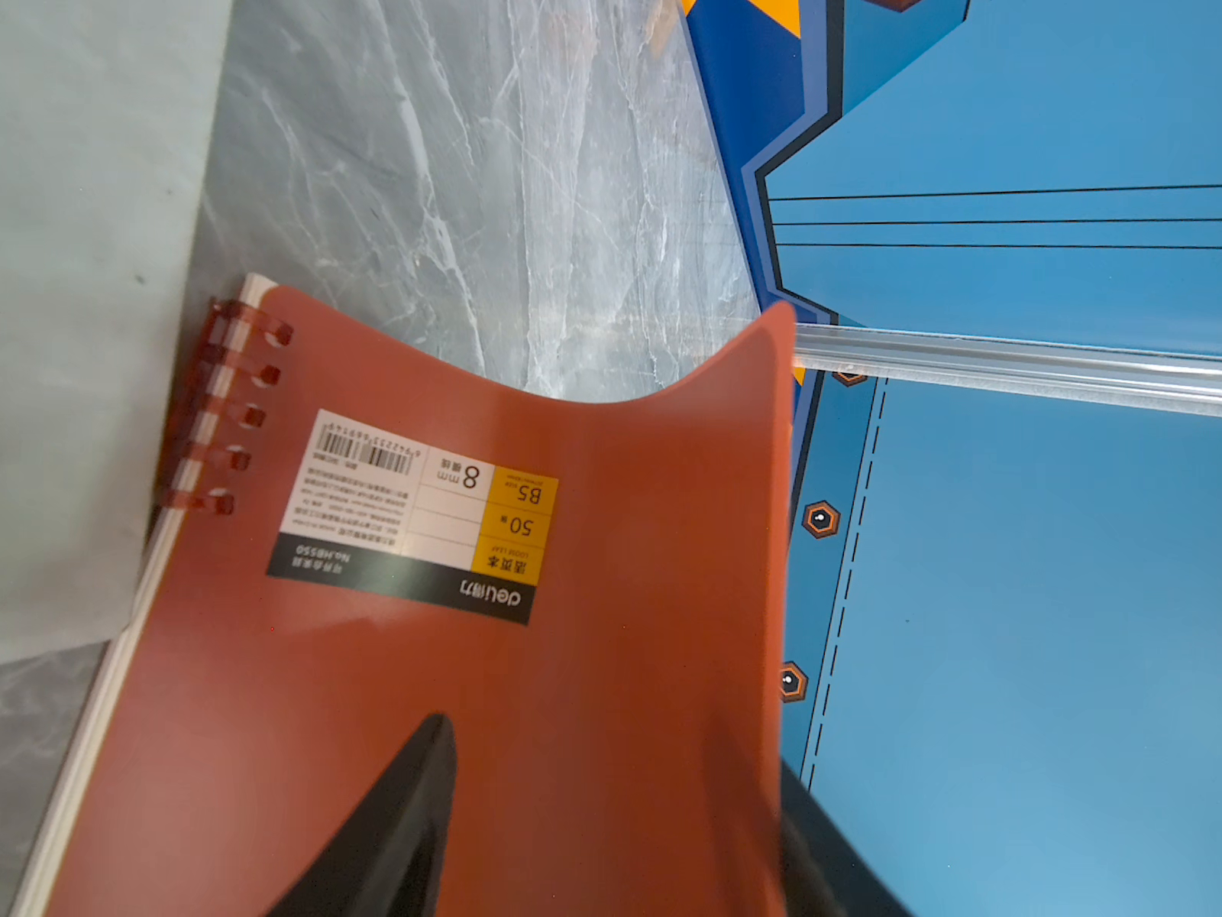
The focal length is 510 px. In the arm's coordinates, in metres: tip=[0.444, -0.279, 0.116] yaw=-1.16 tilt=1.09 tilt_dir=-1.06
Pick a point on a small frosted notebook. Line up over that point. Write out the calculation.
Small frosted notebook: at (465, 581)
Where the gripper would land: (321, 611)
Offset right in the picture ≈ 0.027 m
Offset up in the picture ≈ -0.001 m
Picture right, in the arm's axes = (cos(yaw), sin(yaw)) = (cos(-1.16), sin(-1.16)) = (0.399, -0.917)
Picture up, in the arm's axes = (-sin(yaw), cos(yaw)) = (0.917, 0.399)
Move = offset right * picture right + offset up * picture up = 0.027 * (0.399, -0.917) + (-0.001) * (0.917, 0.399) = (0.010, -0.025) m
New position = tip + move = (0.444, -0.279) + (0.010, -0.025) = (0.454, -0.304) m
Distance to move = sqrt(0.010^2 + (-0.025)^2) = 0.027 m
Lined up before moving (within 0.02 m)? 0.027 >= 0.02, so no
